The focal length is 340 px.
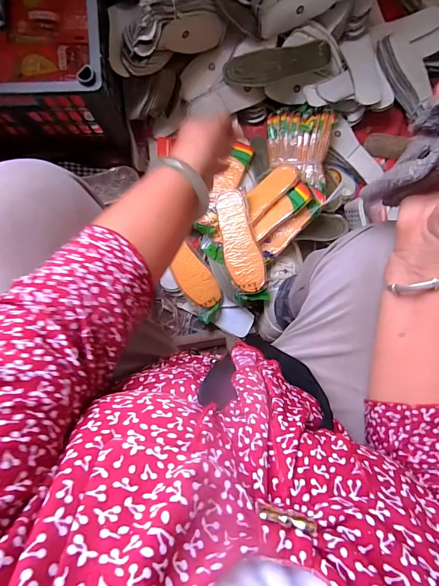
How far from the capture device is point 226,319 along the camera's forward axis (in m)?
0.76

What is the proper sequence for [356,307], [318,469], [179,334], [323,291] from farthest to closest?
[179,334], [323,291], [356,307], [318,469]

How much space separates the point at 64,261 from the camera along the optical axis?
0.26m

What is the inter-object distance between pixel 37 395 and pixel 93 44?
1.716 feet

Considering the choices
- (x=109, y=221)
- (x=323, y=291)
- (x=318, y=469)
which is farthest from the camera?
(x=323, y=291)

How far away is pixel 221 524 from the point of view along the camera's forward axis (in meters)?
0.17

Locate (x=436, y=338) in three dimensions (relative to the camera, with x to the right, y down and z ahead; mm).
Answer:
(177, 37, 275)

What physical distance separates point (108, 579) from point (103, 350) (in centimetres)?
15.3

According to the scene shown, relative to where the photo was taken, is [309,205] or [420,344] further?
[309,205]

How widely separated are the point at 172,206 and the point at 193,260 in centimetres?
40.4

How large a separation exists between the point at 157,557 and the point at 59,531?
4.2cm

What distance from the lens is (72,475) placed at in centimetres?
16.6

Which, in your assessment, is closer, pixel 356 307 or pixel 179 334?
pixel 356 307

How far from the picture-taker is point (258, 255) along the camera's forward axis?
0.68 m

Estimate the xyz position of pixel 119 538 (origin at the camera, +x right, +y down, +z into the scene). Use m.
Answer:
(-0.043, 0.105, 0.145)

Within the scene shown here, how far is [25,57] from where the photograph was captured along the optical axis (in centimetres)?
67.8

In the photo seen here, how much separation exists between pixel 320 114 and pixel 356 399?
603 mm

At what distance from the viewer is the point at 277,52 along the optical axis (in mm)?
709

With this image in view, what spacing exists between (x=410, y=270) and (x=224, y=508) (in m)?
0.24

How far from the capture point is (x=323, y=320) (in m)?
0.39

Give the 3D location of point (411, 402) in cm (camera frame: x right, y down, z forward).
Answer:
(16.5, 9.4, 29.0)

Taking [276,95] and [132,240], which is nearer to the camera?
[132,240]

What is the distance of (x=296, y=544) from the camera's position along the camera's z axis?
15.8cm
